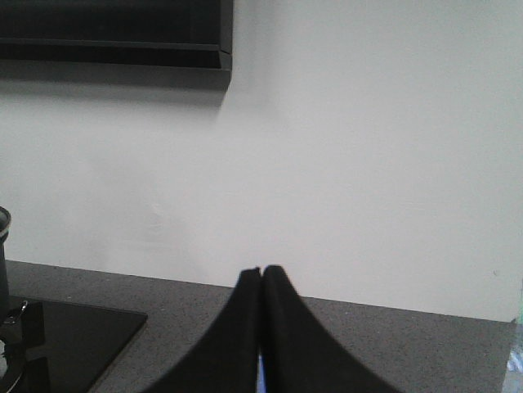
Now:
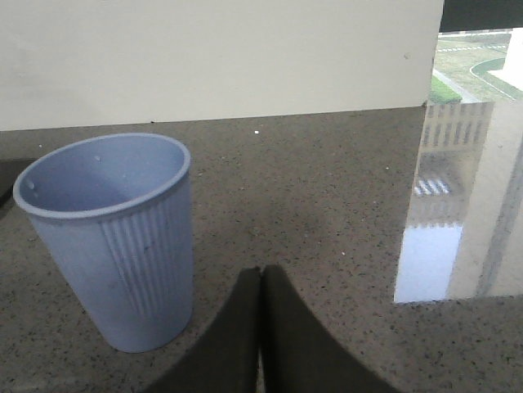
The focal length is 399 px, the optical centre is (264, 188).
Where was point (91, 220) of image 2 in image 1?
out of view
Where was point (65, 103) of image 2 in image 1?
[178, 260]
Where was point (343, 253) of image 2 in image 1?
out of view
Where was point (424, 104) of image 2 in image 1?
[514, 321]
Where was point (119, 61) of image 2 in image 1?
[230, 235]
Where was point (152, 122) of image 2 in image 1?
hidden
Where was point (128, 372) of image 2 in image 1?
out of view
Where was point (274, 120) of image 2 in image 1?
[358, 309]
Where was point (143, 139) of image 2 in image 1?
hidden
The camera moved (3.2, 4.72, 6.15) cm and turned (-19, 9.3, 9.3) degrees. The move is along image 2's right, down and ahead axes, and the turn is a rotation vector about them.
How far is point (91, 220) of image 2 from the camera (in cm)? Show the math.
Same point in image 1: out of view, so can't triangulate
Depth ~ 16.7 cm
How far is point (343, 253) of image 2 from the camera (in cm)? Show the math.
Same point in image 1: out of view, so can't triangulate
Depth ~ 29.6 cm
